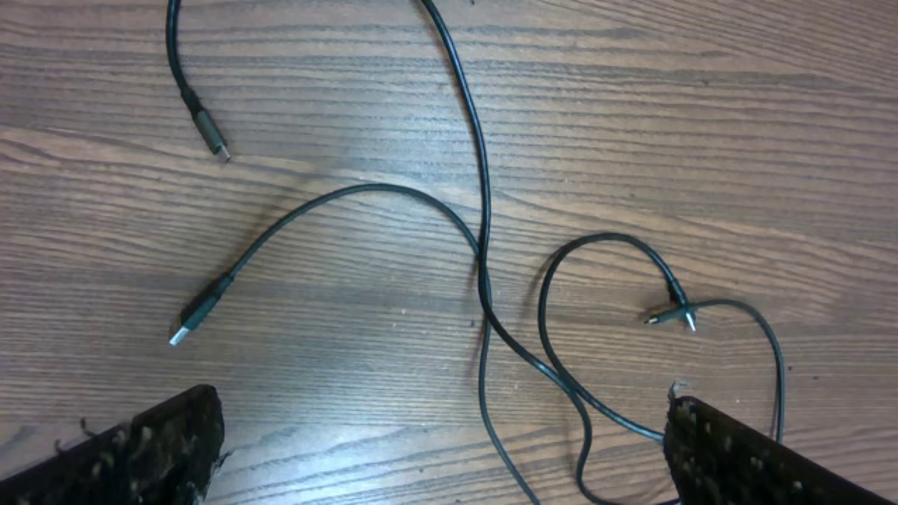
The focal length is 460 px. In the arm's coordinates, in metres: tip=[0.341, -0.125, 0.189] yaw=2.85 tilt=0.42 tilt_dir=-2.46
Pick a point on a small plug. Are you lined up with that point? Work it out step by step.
Small plug: pixel (201, 306)
Spot straight below the gripper: (371, 272)
Offset right in the image ≈ -0.095 m
Offset up in the image ≈ -0.016 m
Image right, in the arm's axes = (cos(yaw), sin(yaw)) = (cos(2.85), sin(2.85)) = (-0.958, 0.287)
Image up, in the arm's axes = (-sin(yaw), cos(yaw)) = (-0.287, -0.958)
Move = offset right × image right + offset up × image up = -0.095 × (-0.958, 0.287) + (-0.016) × (-0.287, -0.958) = (0.096, -0.012) m
Target = tip + move = (0.341, -0.125) + (0.096, -0.012) = (0.437, -0.137) m
Length of the move = √(0.096² + (-0.012)²) = 0.097 m
Lined up (within 0.02 m)? 0.097 ≥ 0.02, so no
